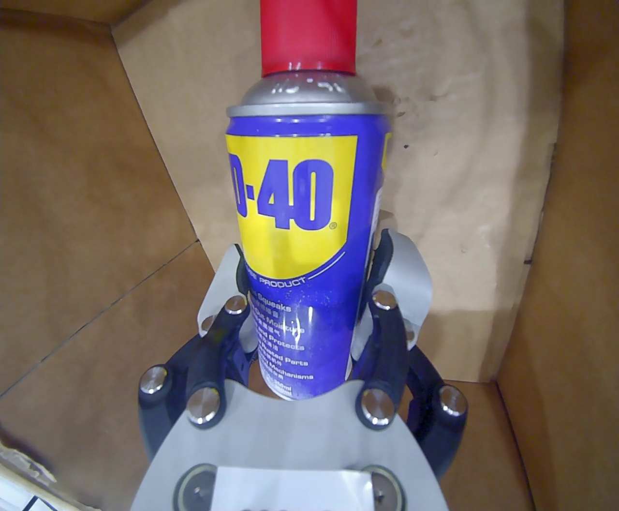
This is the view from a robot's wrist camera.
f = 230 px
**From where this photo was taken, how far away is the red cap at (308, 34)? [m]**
0.060m

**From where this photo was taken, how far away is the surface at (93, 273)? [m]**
0.115m

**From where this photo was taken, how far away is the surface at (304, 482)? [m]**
0.043m

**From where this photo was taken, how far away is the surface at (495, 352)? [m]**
0.157m

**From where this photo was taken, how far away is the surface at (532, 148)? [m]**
0.096m

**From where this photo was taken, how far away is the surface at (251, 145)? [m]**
0.067m

